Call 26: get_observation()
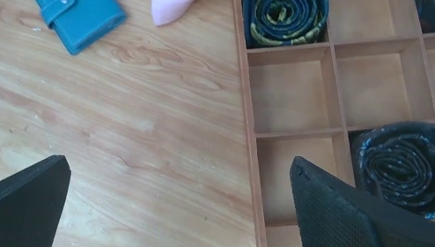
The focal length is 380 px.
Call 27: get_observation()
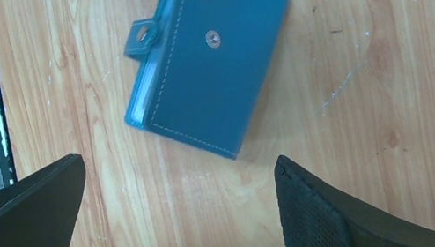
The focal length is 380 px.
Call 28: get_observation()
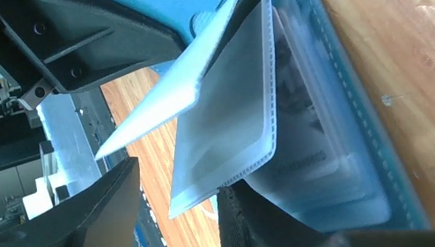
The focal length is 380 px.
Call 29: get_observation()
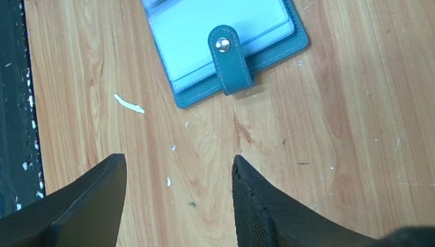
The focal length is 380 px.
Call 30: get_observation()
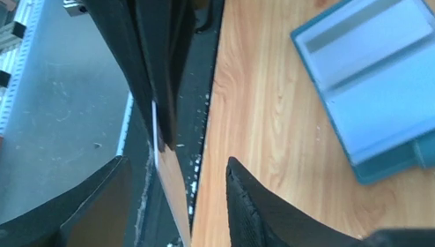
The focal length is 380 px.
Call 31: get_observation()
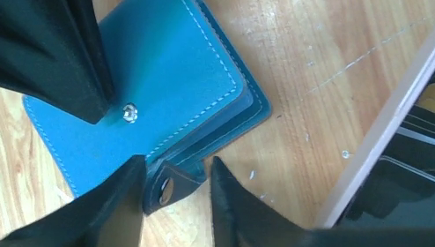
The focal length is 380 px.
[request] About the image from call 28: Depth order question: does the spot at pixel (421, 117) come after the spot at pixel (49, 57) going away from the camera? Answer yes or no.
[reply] No
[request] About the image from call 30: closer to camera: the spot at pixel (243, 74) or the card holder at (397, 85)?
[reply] Of the spot at pixel (243, 74) and the card holder at (397, 85), the lower depth value goes to the card holder at (397, 85).
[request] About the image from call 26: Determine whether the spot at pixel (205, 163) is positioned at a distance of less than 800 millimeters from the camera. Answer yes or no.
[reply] Yes
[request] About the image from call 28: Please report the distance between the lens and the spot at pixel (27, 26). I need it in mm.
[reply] The spot at pixel (27, 26) sits 176 millimeters from the camera.
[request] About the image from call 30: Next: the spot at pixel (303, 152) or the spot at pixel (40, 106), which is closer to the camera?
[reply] The nearer to the camera, of the spot at pixel (303, 152) and the spot at pixel (40, 106), is the spot at pixel (303, 152).
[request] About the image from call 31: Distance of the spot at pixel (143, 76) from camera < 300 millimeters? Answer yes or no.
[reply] Yes
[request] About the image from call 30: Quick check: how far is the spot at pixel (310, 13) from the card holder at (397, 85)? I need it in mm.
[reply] The actual distance between the spot at pixel (310, 13) and the card holder at (397, 85) is close to 119 millimeters.
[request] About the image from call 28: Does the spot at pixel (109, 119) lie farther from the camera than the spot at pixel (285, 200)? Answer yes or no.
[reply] Yes
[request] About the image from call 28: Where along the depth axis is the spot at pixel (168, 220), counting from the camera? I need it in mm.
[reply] From the lens, the spot at pixel (168, 220) is about 292 millimeters away.
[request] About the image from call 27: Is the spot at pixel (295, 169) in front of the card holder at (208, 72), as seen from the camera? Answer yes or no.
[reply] Yes
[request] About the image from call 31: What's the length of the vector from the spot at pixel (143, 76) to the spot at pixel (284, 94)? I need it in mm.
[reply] The vector from the spot at pixel (143, 76) to the spot at pixel (284, 94) has a length of 60 millimeters.
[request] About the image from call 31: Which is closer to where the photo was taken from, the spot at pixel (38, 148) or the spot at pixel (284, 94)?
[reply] Out of the spot at pixel (38, 148) and the spot at pixel (284, 94), closest to the camera is the spot at pixel (284, 94).
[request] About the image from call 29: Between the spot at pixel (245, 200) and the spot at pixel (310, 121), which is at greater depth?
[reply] In terms of distance to the camera, between the spot at pixel (245, 200) and the spot at pixel (310, 121) the larger belongs to the spot at pixel (310, 121).
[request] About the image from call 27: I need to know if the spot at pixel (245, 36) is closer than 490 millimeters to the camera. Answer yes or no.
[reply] Yes
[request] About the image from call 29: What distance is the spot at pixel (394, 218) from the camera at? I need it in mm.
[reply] The range from the camera to the spot at pixel (394, 218) is 228 millimeters.
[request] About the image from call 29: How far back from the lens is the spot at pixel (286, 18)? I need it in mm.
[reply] The z-distance from the camera to the spot at pixel (286, 18) is 243 millimeters.
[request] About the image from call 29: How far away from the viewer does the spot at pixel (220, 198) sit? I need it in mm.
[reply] The spot at pixel (220, 198) has a depth from the camera of 273 millimeters.
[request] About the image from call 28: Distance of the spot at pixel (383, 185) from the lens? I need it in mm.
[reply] Seen from the camera, the spot at pixel (383, 185) lies at a depth of 111 millimeters.
